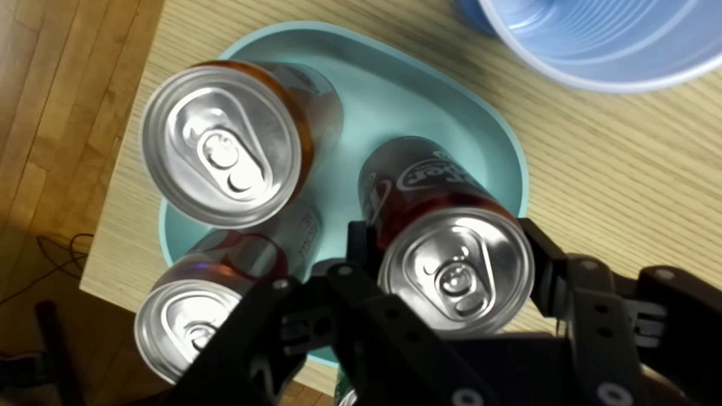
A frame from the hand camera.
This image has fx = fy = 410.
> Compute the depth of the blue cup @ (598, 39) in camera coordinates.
15.7 cm
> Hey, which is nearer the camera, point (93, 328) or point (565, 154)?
point (565, 154)
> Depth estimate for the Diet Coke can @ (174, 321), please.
16.0 cm
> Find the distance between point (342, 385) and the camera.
17.7 cm
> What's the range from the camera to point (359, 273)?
12.3 cm
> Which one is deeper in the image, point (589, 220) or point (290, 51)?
point (589, 220)
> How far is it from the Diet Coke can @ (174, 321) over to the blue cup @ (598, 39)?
19.5 cm
